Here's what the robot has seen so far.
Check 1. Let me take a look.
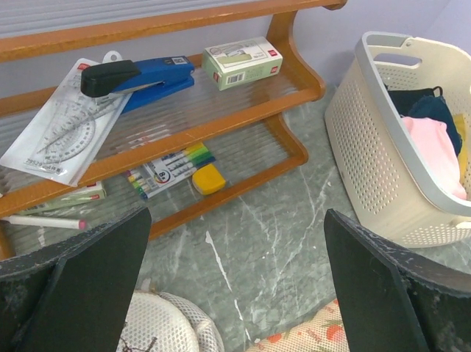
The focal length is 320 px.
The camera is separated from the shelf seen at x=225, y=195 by 521 mm.
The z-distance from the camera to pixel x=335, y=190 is 605 mm.
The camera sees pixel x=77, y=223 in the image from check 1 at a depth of 447 mm.
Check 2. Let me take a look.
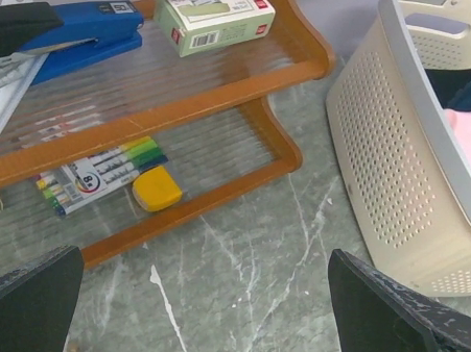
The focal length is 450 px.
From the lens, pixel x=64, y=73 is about 380 mm away.
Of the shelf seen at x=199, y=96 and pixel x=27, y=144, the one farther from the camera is the shelf seen at x=199, y=96.
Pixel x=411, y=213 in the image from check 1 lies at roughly 451 mm from the camera.
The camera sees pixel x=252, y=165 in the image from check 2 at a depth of 596 mm.
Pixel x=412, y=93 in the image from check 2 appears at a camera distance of 492 mm.
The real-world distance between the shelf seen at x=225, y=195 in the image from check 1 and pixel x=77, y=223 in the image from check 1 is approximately 219 mm.
